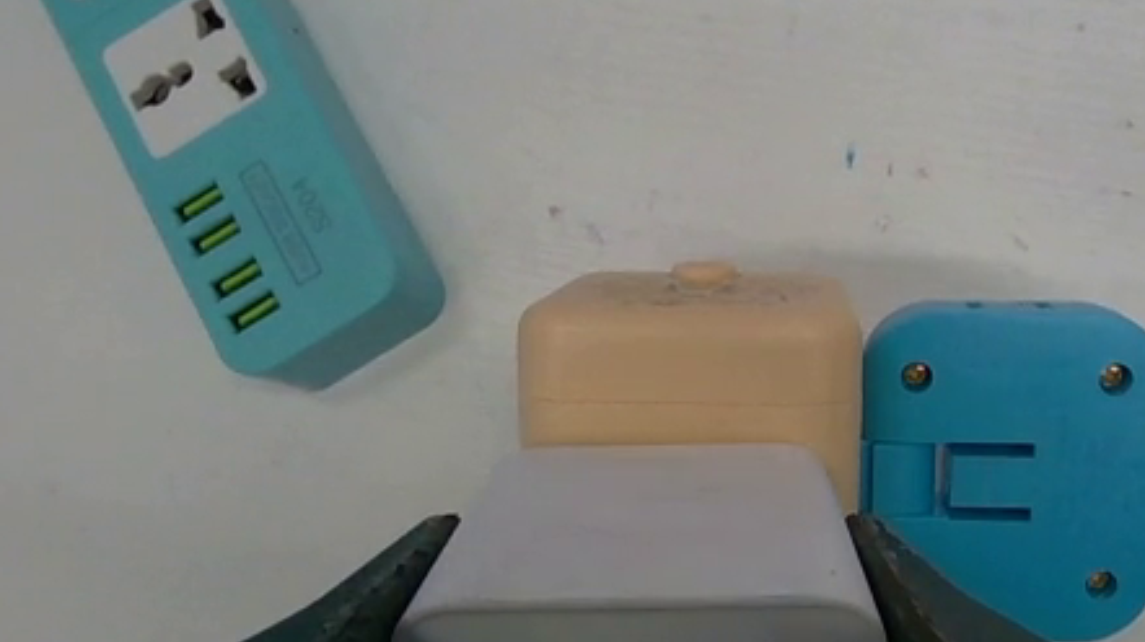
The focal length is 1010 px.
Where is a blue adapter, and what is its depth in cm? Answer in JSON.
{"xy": [1016, 418], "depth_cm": 18.3}
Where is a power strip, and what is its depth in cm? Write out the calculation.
Pixel: (309, 275)
Edges: (115, 142), (306, 38)
Size in pixels = sqrt((306 - 115)**2 + (142 - 38)**2) = 217 px
Physical size ~ 5.3 cm
Distance from the camera = focal length * physical size / size in pixels = 1010 * 5.3 / 217 = 24.7 cm
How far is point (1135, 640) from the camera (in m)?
0.24
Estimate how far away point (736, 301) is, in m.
0.17
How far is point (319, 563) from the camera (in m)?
0.26
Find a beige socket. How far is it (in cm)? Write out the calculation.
Pixel: (700, 353)
Edges: (518, 349), (857, 396)
Size in pixels = sqrt((857 - 518)**2 + (396 - 349)**2) = 342 px
Physical size ~ 5.5 cm
Distance from the camera = focal length * physical size / size in pixels = 1010 * 5.5 / 342 = 16.2 cm
